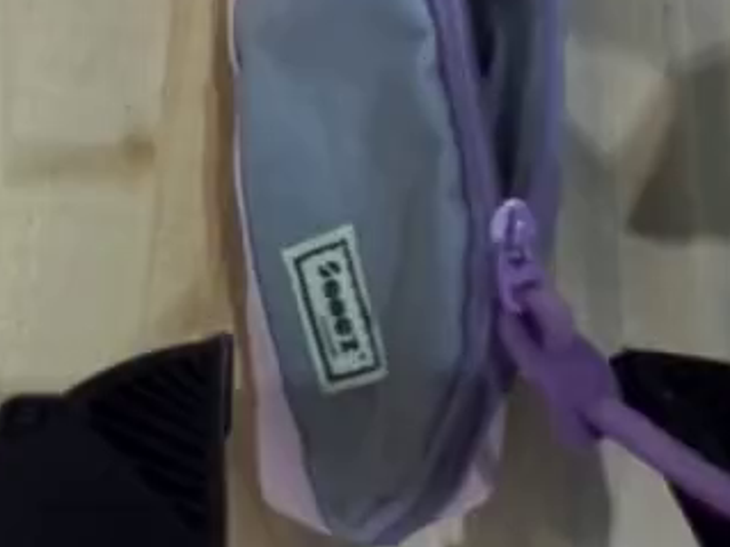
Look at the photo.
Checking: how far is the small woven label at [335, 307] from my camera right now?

Close to 8.3 inches.

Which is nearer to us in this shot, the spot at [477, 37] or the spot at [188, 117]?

I'd say the spot at [477, 37].

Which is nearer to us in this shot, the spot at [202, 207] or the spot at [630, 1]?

The spot at [202, 207], by the look of it.

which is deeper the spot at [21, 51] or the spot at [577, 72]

The spot at [577, 72], I'd say.

